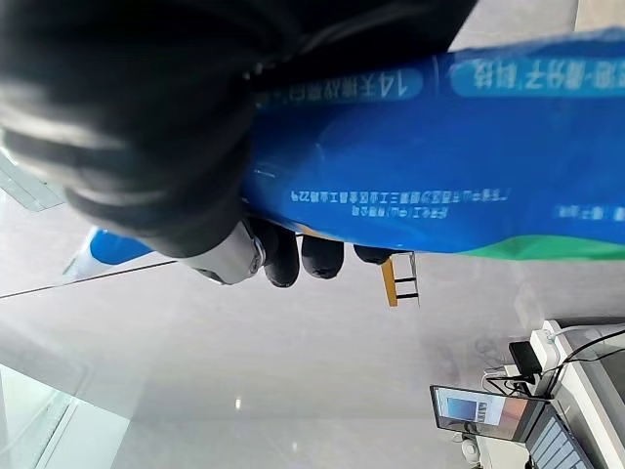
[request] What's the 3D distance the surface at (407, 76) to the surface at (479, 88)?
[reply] 0.017 meters
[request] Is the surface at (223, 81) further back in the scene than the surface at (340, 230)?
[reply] no
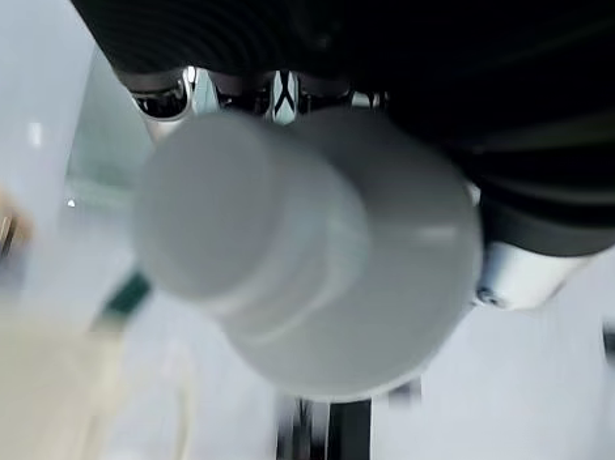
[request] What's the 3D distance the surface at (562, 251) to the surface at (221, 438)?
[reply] 0.481 meters
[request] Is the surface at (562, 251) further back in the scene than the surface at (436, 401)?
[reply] no
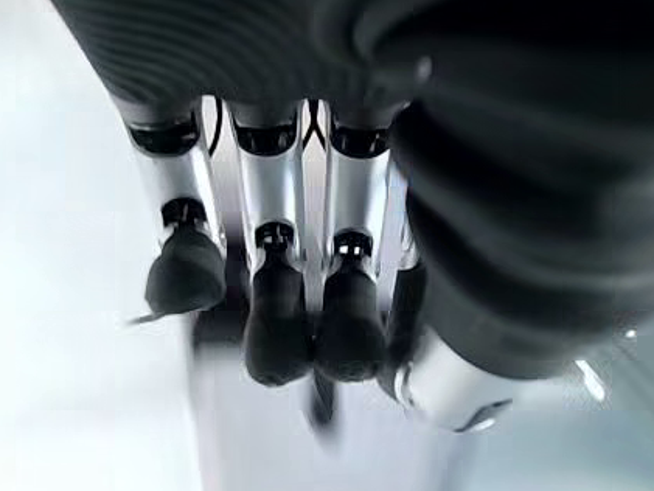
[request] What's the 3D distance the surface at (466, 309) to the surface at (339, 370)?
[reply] 0.054 meters
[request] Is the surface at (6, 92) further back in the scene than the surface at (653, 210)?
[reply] yes
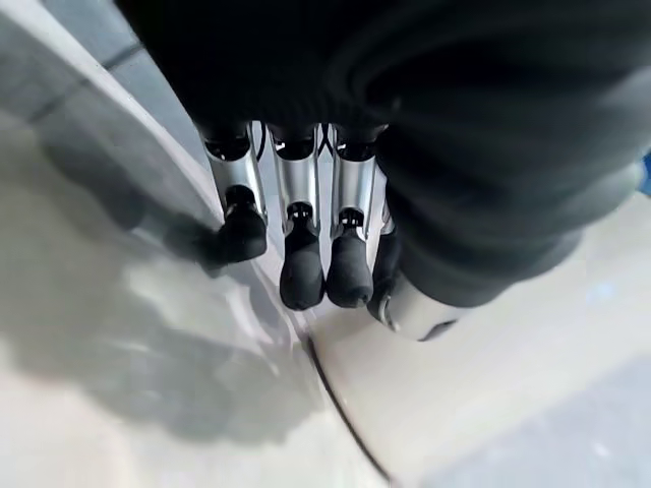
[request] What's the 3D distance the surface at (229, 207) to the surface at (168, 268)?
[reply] 0.053 meters
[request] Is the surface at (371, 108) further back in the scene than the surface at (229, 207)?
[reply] no
